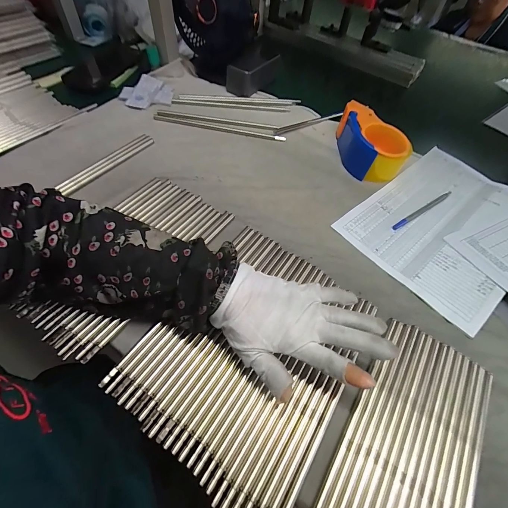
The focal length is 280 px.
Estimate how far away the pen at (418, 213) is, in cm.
42.5
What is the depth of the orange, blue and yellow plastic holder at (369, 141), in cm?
46.8
